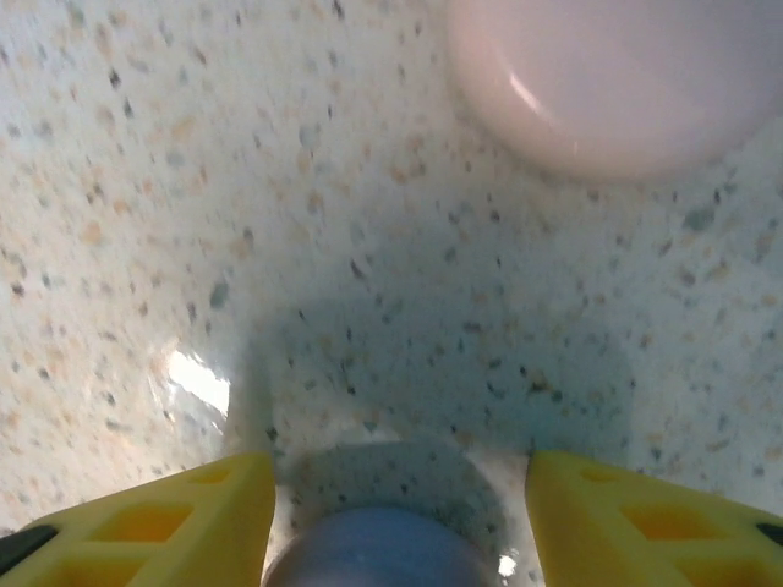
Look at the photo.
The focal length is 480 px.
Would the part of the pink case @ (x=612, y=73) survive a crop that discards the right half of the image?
no
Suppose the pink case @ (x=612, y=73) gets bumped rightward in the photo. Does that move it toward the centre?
no
